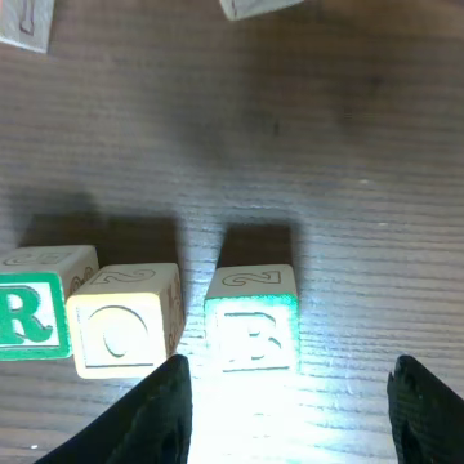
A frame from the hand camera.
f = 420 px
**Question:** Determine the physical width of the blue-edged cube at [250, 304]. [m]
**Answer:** 0.029 metres

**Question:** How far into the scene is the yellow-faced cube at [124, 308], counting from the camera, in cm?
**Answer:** 12.9 centimetres

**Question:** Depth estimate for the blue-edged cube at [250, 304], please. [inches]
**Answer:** 5.2 inches

